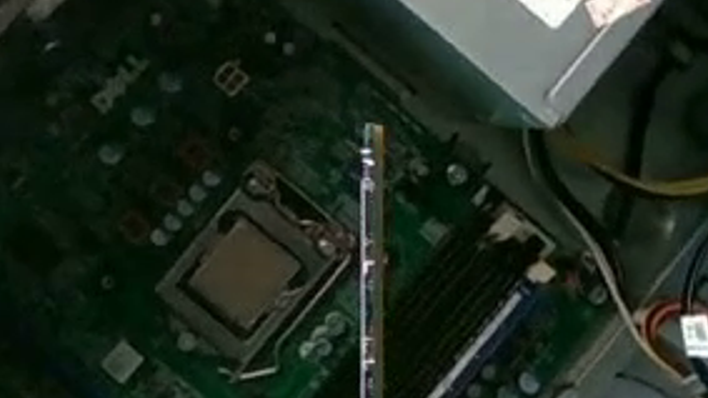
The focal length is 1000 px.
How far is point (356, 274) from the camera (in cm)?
38.2
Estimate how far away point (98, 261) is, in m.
0.379
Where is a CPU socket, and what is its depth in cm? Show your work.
Location: (268, 256)
Opposite edges: (203, 337), (311, 202)
Size in pixels = √((311 − 203)² + (337 − 202)²) = 173 px
Real size ≈ 6.5 cm
Distance from the camera = focal length × real size ÷ size in pixels = 1000 × 6.5 ÷ 173 = 37.6 cm
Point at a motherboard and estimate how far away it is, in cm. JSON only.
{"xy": [78, 326], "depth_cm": 37.9}
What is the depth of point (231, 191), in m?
0.380
